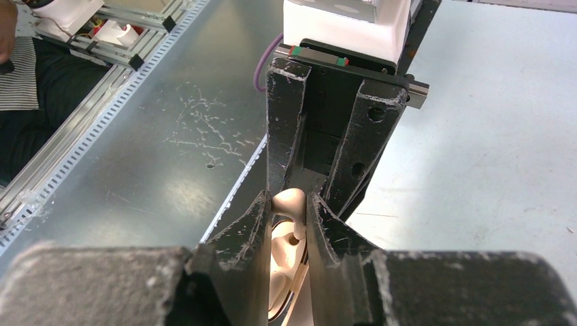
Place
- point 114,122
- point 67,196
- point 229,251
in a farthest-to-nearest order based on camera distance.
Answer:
point 114,122
point 67,196
point 229,251

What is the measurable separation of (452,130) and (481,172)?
0.07 m

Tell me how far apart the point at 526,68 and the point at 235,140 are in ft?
1.51

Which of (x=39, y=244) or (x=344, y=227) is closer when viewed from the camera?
(x=344, y=227)

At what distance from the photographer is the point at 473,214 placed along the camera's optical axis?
361 mm

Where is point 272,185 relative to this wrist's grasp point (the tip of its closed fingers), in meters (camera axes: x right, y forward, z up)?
(-0.010, 0.020, 0.005)

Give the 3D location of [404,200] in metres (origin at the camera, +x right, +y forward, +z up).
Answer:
(0.151, 0.389, -0.049)

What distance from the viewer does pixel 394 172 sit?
1.343 ft

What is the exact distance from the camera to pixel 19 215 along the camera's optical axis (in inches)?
21.45

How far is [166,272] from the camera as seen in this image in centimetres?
3.3

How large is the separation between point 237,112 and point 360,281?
510 mm

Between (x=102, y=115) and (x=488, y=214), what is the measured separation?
713mm

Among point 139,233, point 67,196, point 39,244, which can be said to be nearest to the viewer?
point 139,233

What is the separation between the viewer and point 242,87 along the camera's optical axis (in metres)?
0.55

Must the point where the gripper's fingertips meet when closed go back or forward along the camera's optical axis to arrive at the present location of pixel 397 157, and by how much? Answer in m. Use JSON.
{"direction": "forward", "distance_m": 0.268}

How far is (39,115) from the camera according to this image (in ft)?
2.45

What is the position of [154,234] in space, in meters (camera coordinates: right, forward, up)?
(-0.214, 0.456, -0.112)

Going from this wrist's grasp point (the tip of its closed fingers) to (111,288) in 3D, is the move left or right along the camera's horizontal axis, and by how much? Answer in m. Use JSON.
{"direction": "left", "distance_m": 0.019}

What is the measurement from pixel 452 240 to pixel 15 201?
762mm

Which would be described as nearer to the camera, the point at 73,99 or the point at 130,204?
the point at 130,204

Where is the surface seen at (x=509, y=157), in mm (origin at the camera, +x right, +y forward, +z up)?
(287, 380, 7)

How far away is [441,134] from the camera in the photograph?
416mm

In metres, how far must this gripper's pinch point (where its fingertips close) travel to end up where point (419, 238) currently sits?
0.28

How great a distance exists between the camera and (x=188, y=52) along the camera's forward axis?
63.6 cm

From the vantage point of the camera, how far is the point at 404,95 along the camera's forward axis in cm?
13.0

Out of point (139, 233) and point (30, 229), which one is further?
point (30, 229)

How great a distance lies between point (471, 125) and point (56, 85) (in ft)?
3.08
